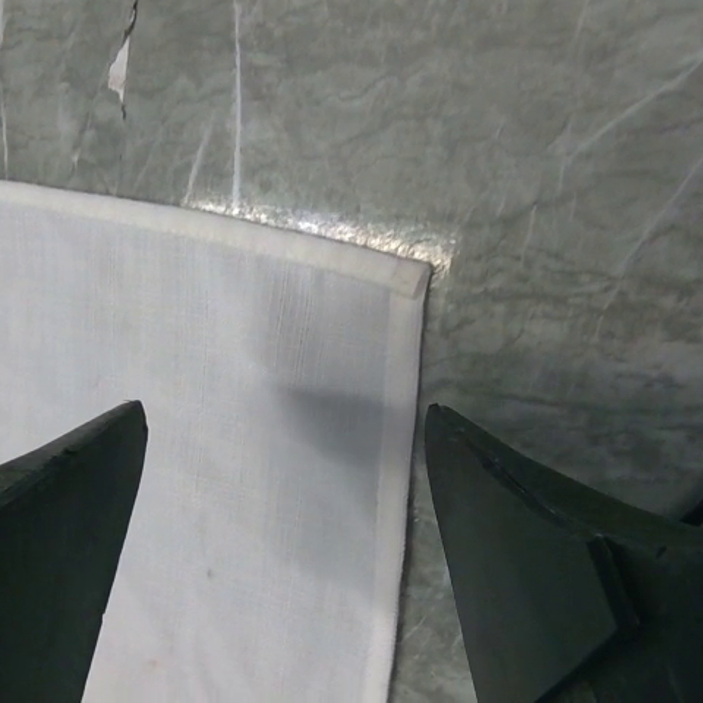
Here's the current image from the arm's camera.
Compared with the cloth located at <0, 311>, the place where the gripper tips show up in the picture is lower.
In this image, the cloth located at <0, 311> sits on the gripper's left.
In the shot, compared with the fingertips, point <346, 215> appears higher.
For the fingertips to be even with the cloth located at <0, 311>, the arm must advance 0.07 meters.
